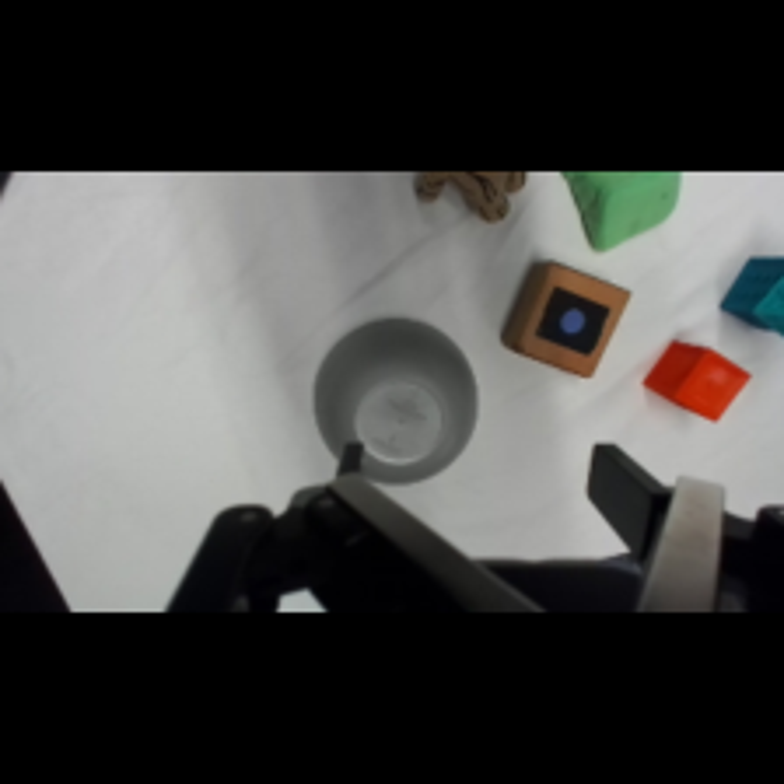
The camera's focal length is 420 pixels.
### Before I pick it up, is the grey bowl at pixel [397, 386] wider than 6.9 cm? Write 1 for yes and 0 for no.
1

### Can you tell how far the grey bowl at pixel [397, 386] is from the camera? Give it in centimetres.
38.3 cm

